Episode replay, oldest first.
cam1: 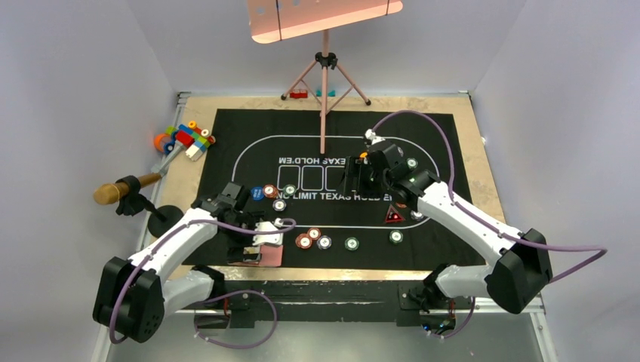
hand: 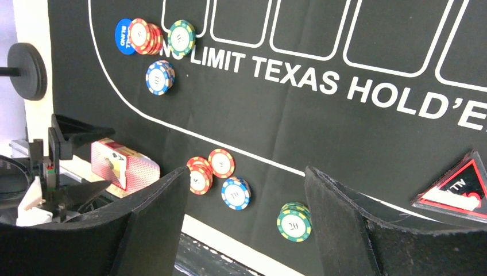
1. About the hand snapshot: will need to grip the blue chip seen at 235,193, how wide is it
Maybe 1.6 in.
